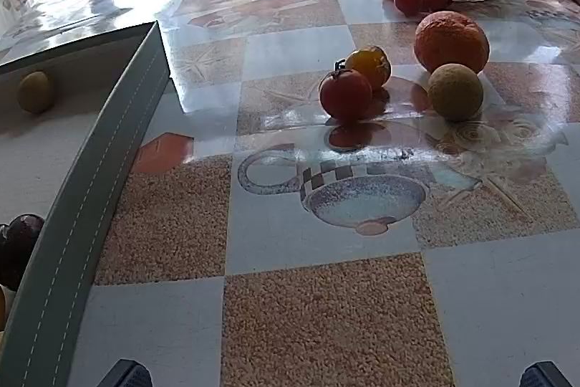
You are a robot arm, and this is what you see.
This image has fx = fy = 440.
Picture-wise, does getting the dark fruit located at (8, 247) to the red fruit located at (347, 95) require moving it down or up?
up
To get the orange fruit located at (446, 36) to the horizontal middle of the wrist-camera image, which way does it need to be moved sideways?
left
Does the red fruit located at (347, 95) measure less than 5 cm in width? True or false?
True
i need to know: does the orange fruit located at (446, 36) go farther from the camera or closer to the camera when it's moved to the dark fruit located at (8, 247)?
closer
How far should the red fruit located at (347, 95) move left/right, up/down and forward/back, in the camera's frame, to reach where the orange fruit located at (446, 36) is? [centimetres] Use signs: + is right and up and forward.
(4.8, 3.6, 1.0)
Horizontally in the photo, is the path from the dark fruit located at (8, 247) to the red fruit located at (347, 95) to the right or to the left?
right
